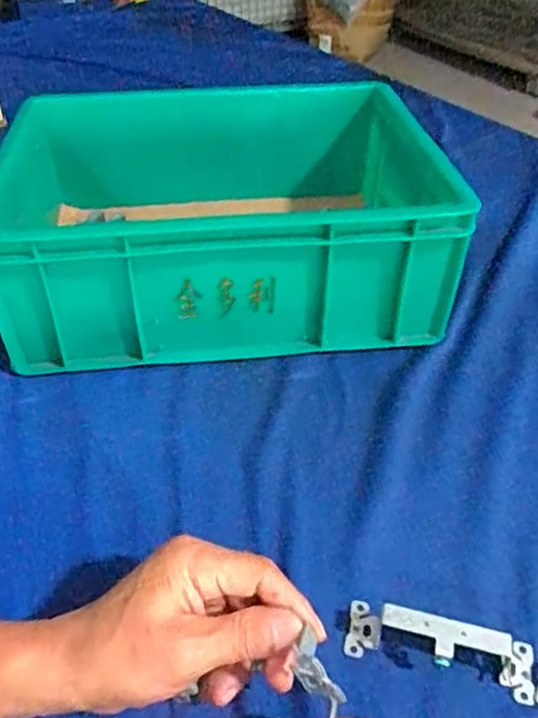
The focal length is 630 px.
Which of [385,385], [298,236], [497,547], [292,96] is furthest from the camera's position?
[292,96]

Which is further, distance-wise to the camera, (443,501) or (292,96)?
(292,96)

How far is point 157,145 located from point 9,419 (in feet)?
1.159

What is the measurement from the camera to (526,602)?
1.331 feet

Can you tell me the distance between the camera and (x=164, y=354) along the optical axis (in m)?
0.556

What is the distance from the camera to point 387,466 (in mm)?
482

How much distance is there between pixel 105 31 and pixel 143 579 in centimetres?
150.3

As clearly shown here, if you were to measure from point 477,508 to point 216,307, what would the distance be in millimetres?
255

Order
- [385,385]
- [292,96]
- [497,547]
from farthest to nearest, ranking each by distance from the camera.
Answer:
[292,96] > [385,385] > [497,547]

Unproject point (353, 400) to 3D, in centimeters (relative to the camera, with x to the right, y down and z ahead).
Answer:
(7.0, 3.4, 52.4)

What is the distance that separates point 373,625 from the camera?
0.391 meters

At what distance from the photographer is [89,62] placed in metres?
1.459

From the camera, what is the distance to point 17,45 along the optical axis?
143.3cm

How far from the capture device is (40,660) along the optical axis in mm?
320

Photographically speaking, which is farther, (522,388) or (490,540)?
(522,388)

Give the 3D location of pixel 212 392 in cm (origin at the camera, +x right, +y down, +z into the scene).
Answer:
(-4.7, 2.8, 52.5)

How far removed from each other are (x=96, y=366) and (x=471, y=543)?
33.3cm

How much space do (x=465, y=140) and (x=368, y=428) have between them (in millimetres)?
578

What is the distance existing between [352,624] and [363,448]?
0.138 metres

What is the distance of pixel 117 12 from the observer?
1498 mm

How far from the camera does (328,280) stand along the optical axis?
518 mm

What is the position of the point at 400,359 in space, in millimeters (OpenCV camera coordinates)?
(117, 0, 562)
